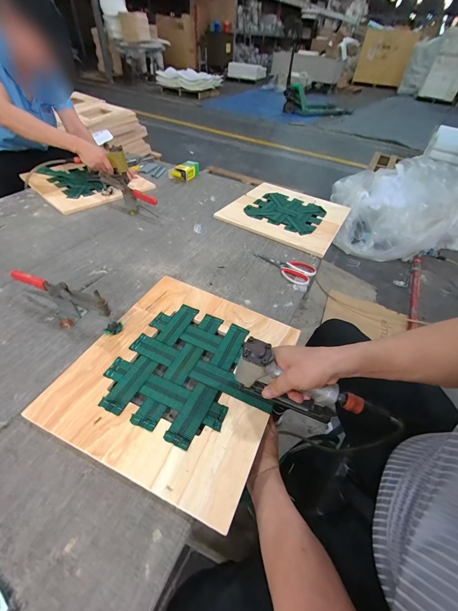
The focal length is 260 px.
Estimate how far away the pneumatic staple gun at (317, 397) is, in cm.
45.6
